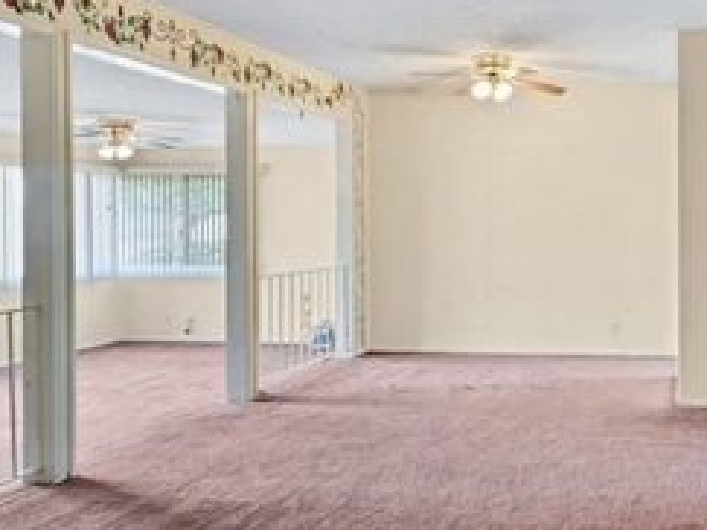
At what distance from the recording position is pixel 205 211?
447 inches

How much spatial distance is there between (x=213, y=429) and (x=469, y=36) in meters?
2.92

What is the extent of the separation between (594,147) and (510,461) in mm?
4118

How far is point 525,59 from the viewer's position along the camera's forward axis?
22.1 ft

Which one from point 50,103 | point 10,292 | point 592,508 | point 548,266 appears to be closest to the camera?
point 592,508

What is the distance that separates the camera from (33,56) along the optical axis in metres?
4.75

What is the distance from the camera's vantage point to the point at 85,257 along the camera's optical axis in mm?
11263

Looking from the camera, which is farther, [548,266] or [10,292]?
[10,292]

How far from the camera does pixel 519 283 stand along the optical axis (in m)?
8.35

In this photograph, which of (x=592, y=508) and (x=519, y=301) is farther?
(x=519, y=301)

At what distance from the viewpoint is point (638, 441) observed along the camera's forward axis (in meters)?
4.99

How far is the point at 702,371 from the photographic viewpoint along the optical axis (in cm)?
576

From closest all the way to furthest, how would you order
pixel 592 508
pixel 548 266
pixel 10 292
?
pixel 592 508 < pixel 548 266 < pixel 10 292

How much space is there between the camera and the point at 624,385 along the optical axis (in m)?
6.60

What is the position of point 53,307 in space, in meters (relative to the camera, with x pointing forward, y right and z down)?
(4.84, -1.36, 0.19)

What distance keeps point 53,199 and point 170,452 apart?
153cm

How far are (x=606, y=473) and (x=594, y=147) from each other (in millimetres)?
4277

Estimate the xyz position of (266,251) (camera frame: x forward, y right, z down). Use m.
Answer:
(10.89, -0.90, -0.16)

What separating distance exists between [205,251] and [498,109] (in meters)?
4.42

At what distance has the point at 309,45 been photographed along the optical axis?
654 cm

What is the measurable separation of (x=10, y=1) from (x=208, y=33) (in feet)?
5.73

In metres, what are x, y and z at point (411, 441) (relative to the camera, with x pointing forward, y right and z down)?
(5.32, 0.36, 0.99)
